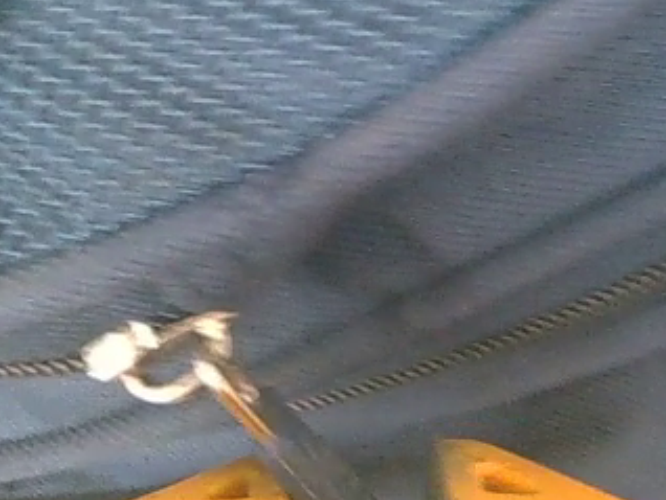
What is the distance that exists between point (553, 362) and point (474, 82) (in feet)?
0.137

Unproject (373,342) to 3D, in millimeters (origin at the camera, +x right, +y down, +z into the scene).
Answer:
(4, 10, 90)

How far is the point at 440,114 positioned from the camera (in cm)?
6.8

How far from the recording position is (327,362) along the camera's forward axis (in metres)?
0.091

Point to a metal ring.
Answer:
[156, 356]

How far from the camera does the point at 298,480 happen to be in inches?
3.18

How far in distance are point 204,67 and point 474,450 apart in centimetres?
5.0

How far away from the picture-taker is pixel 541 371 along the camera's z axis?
3.78 inches

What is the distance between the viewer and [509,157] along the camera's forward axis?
0.255ft

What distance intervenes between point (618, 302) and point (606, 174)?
0.019 metres

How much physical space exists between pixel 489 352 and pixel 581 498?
0.021 meters

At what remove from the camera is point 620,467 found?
0.371 ft

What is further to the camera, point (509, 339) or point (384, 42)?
point (509, 339)

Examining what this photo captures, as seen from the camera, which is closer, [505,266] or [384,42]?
[384,42]

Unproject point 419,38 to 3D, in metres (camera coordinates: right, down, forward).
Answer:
(0.007, -0.017, 0.065)

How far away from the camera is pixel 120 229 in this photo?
0.073 metres

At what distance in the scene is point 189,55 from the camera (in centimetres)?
6.6

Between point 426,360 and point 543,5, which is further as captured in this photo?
point 426,360
